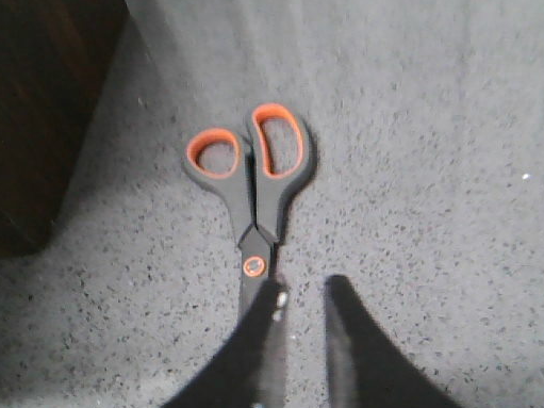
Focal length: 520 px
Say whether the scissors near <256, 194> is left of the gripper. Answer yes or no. yes
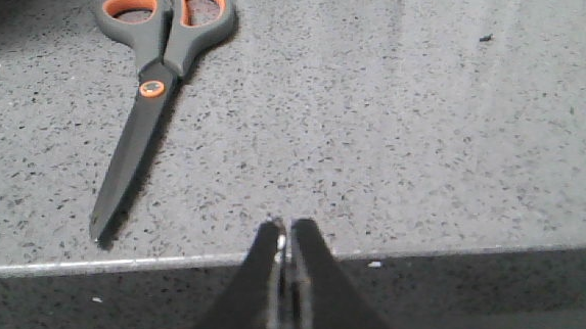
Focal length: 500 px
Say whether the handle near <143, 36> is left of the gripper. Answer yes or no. yes
